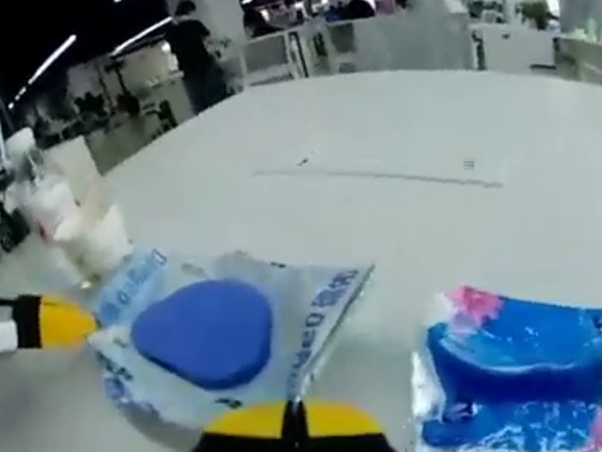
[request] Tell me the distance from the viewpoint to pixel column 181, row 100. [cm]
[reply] 409.3 centimeters.
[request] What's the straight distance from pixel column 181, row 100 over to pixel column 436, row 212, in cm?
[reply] 449.2 centimeters.
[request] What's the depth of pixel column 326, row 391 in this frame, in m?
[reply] 0.168 meters.
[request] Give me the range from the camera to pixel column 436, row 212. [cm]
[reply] 27.9 centimeters.
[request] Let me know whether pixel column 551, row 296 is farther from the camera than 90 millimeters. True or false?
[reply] True.
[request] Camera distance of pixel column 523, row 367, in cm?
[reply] 12.0 centimeters.
